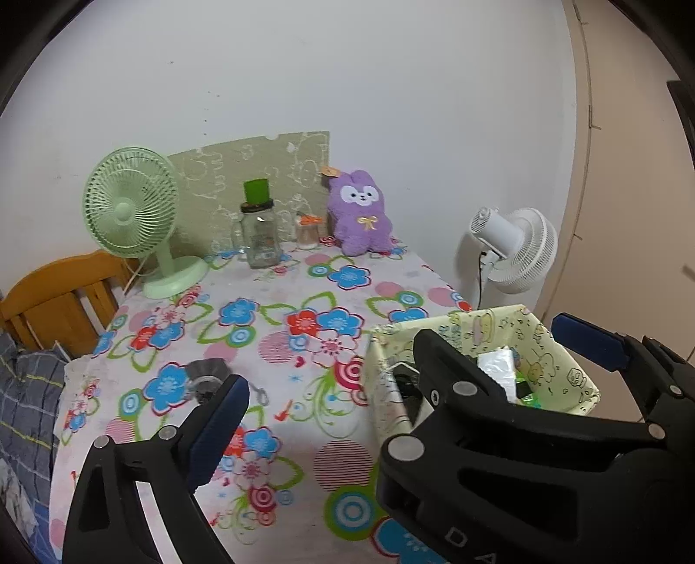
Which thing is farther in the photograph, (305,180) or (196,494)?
(305,180)

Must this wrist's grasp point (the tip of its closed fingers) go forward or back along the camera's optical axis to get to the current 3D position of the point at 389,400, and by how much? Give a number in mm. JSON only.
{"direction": "forward", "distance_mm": 52}

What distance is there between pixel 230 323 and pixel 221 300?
0.08m

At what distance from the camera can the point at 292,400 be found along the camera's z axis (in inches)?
11.39

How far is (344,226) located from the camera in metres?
0.58

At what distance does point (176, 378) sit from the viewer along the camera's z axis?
30.4 centimetres

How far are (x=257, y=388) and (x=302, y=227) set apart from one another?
1.310 feet

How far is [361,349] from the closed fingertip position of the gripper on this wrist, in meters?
0.23

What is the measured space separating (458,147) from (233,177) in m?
0.64

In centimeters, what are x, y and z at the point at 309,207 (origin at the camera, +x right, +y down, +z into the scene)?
(-10.6, -24.7, 65.4)

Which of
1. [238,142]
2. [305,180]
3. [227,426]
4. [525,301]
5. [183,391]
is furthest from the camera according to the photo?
[525,301]

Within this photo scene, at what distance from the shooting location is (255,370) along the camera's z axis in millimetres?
325

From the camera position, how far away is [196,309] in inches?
17.14

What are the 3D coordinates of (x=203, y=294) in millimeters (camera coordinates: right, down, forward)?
(-292, -17, 473)

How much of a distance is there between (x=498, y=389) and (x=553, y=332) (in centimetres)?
10.4

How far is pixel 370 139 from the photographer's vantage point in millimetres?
590

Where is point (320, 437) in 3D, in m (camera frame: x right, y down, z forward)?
(-0.031, 0.138, 0.250)

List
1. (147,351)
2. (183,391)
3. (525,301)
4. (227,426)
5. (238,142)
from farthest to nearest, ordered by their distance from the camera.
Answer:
(525,301) → (238,142) → (147,351) → (183,391) → (227,426)

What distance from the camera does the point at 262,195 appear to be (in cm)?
48.2

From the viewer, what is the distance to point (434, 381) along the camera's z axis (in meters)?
0.08

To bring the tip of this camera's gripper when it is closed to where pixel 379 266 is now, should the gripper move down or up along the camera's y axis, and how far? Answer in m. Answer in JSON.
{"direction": "up", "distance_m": 0.113}

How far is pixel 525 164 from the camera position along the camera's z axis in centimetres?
73.0

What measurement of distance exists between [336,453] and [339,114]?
26.73 inches

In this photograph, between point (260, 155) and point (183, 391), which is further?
point (260, 155)

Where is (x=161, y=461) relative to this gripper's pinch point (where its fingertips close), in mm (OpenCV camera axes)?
(-56, 12, -77)

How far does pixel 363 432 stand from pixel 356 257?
405 mm
